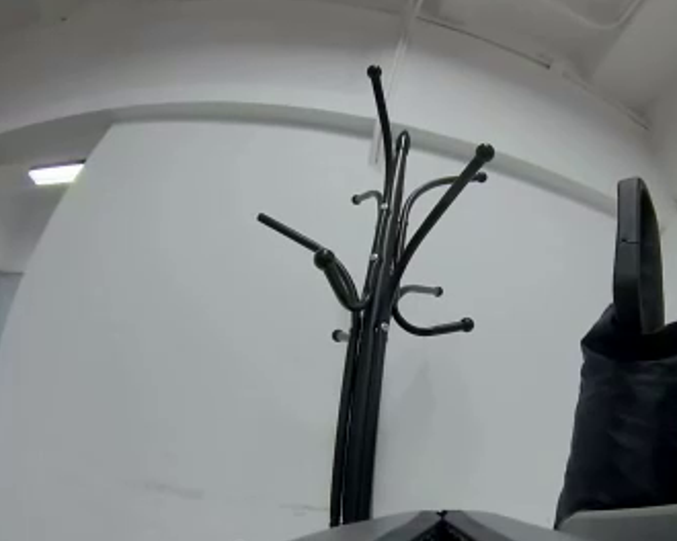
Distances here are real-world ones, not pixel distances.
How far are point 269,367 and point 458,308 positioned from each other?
0.519 meters

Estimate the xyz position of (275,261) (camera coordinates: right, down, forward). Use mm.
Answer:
(-171, -27, 897)

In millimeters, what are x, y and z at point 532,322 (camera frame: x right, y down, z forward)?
(565, 136, 783)

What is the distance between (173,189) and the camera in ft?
3.488

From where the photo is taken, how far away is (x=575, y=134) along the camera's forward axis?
122.6cm

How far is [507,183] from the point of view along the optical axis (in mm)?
1095

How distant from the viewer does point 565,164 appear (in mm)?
1090

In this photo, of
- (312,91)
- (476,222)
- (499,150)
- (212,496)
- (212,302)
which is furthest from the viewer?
(312,91)

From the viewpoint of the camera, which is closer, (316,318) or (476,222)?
(316,318)

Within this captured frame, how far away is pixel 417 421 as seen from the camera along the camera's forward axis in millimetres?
654

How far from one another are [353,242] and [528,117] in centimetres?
107.0

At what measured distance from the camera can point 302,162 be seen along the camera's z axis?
111.1 centimetres

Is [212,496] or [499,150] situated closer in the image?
[212,496]

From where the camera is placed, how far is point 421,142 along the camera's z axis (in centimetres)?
115.4

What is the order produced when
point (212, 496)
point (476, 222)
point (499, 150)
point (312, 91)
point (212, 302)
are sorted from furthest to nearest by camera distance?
1. point (312, 91)
2. point (499, 150)
3. point (476, 222)
4. point (212, 302)
5. point (212, 496)

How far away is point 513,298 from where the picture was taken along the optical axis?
0.827 meters

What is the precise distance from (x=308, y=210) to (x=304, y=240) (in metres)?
0.478

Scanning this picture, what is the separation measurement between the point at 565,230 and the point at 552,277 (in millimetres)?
261

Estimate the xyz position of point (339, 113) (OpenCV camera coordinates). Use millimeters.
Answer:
(-18, -582, 1172)

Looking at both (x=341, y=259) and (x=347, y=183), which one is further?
(x=347, y=183)

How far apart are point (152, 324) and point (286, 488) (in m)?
0.536

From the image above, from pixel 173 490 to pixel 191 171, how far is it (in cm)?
96.0

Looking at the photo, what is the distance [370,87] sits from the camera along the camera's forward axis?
1288 mm
